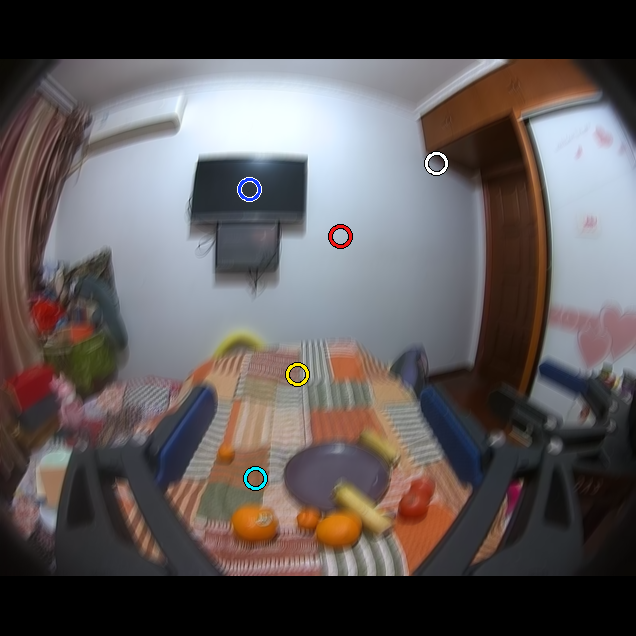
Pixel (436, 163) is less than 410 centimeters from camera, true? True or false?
true
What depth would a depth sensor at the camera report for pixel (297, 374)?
about 80 centimeters
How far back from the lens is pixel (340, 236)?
about 160 centimeters
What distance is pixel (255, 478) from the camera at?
about 38 centimeters
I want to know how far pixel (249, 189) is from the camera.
about 133 centimeters
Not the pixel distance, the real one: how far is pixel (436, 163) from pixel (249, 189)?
about 163 centimeters
